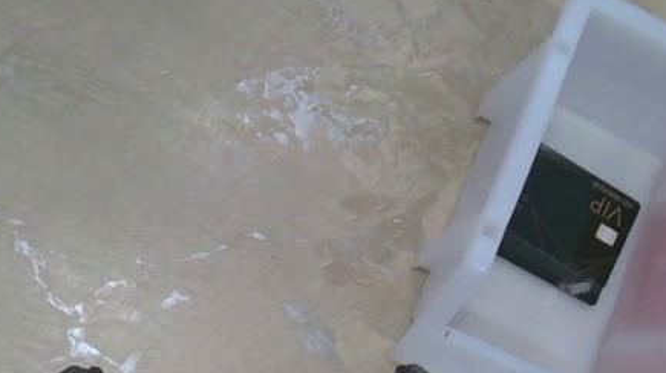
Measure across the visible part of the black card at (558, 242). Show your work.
Physical size ≈ 6.5 cm
Edges: (540, 279), (593, 175)
Apparent size = √((593 − 540)² + (279 − 175)²) = 117 px
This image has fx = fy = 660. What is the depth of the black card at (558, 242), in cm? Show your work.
Depth = focal length × physical size / apparent size = 660 × 6.5 / 117 = 36.7 cm
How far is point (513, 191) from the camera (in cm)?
26.4
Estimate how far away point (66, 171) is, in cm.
32.0
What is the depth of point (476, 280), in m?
0.26
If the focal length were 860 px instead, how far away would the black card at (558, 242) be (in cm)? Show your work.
Depth = focal length × physical size / apparent size = 860 × 6.5 / 117 = 47.8 cm
